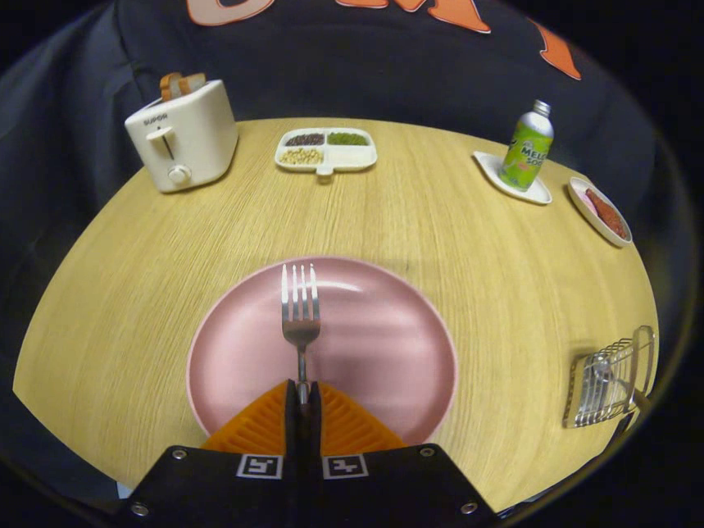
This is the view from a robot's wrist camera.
[request] What's the camera depth reading for the point at (317, 206)?
[reply] 34 cm.
[request] Point to the pink plate.
[reply] (395, 348)
